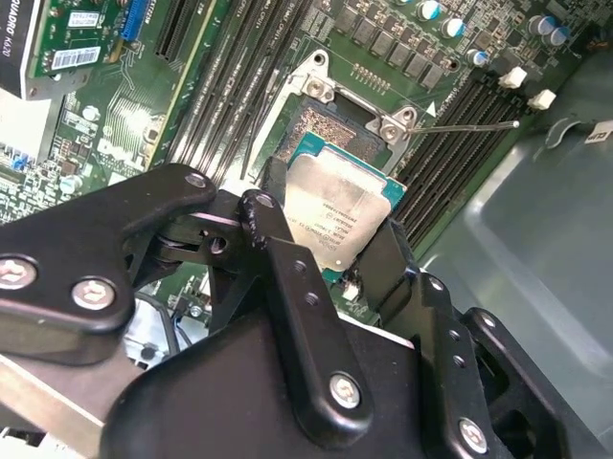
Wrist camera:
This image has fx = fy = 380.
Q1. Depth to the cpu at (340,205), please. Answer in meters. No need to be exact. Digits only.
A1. 0.14

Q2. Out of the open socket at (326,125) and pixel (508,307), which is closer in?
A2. pixel (508,307)

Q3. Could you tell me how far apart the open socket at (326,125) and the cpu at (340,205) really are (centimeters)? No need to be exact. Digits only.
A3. 8

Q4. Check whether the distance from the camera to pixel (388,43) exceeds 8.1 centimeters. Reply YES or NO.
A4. YES.

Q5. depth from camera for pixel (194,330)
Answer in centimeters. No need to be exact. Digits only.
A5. 29

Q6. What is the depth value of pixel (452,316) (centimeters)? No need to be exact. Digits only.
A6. 11

